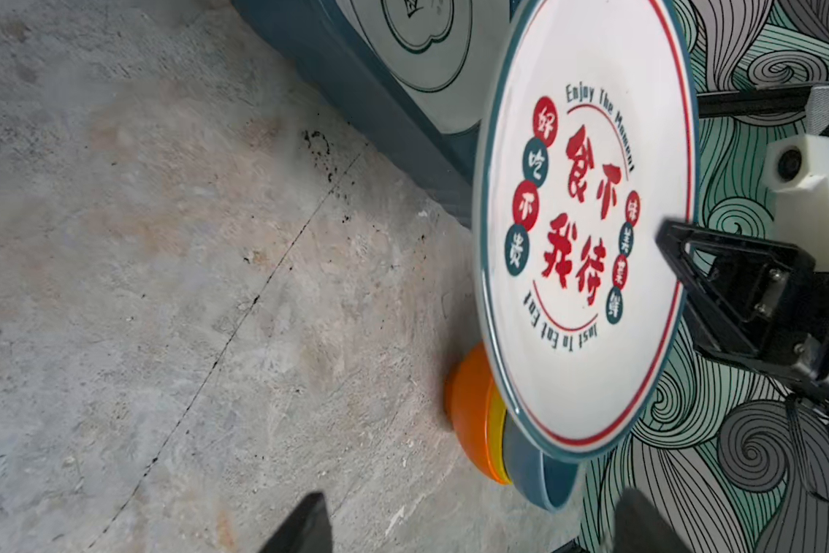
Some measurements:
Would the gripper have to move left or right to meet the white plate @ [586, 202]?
Right, as far as I can tell.
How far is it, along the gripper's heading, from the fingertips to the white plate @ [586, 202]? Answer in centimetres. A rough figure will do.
About 14 centimetres.
